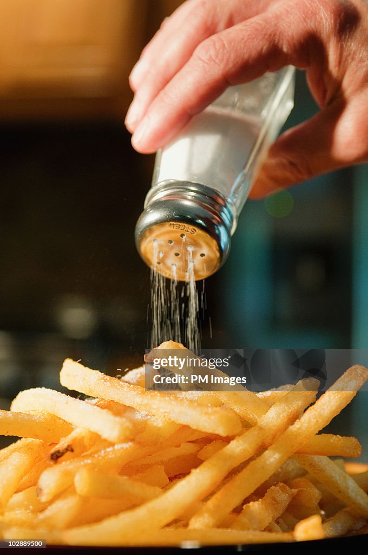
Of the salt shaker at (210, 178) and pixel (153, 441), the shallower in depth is pixel (153, 441).
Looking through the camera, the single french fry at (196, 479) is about 26.0 centimeters away.
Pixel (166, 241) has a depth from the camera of 33.0 centimeters.
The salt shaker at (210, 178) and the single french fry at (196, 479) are 13.7 centimeters apart.
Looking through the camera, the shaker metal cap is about 32.0 centimeters away.
